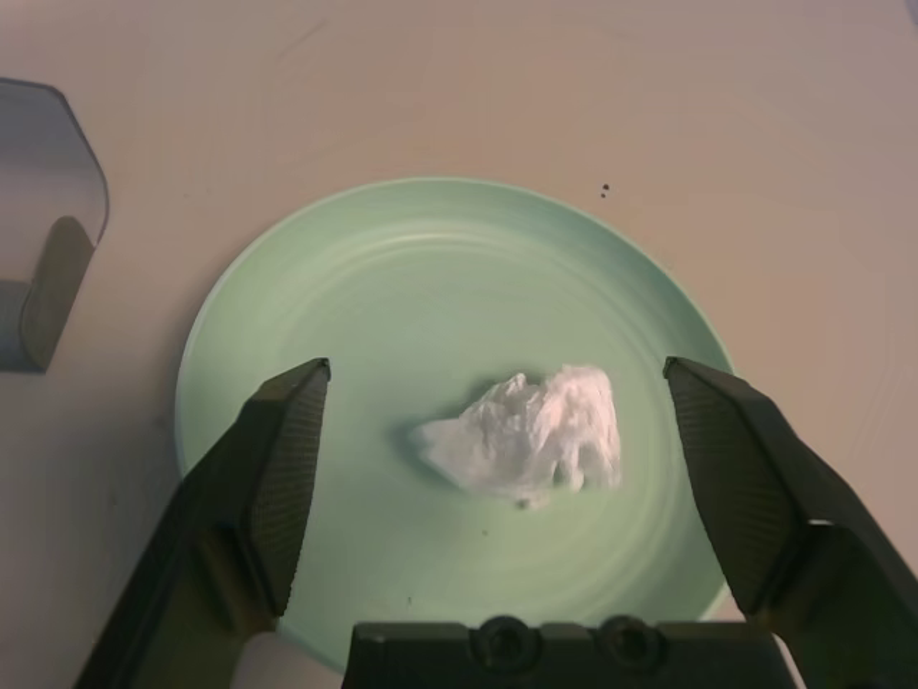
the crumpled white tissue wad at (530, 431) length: 7 centimeters.
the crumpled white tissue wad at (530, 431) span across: 5 centimeters.
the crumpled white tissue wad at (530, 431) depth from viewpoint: 19 centimeters.
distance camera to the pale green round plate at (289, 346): 20 centimeters.
